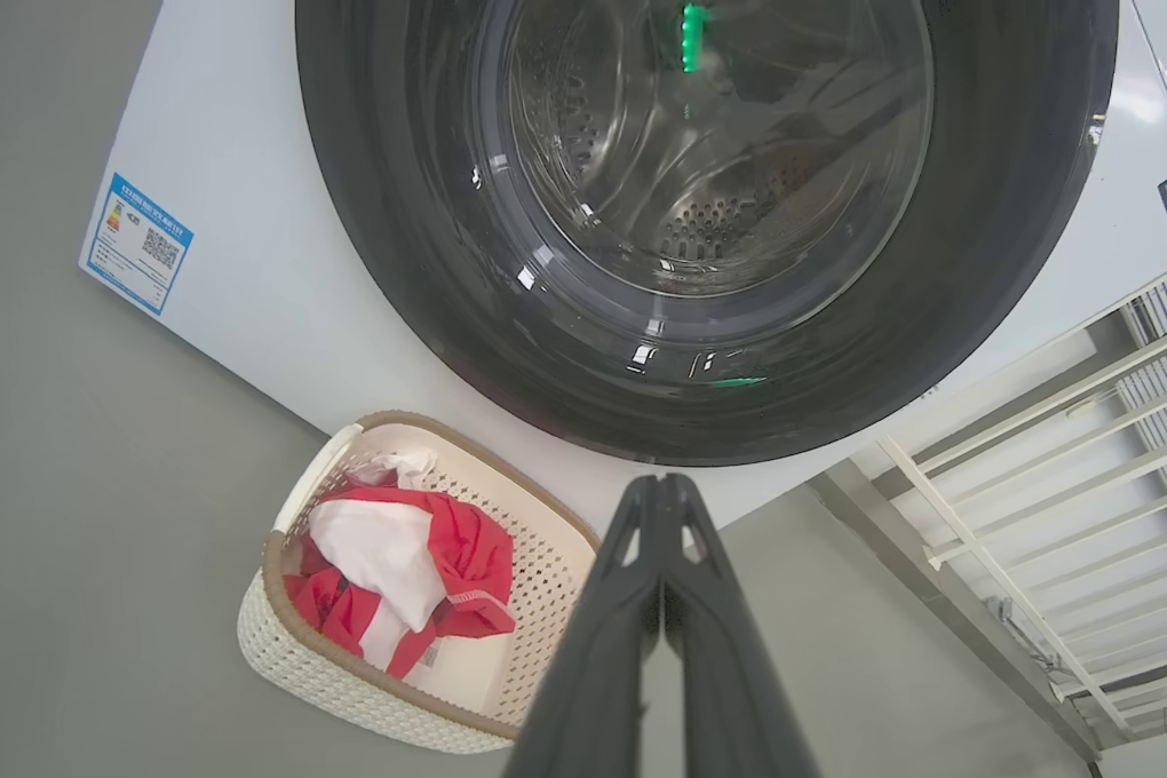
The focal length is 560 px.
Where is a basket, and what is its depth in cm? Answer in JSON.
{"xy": [402, 711], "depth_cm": 42.6}
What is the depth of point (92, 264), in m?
0.46
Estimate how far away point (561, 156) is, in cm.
42.7
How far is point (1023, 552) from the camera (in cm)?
170.6
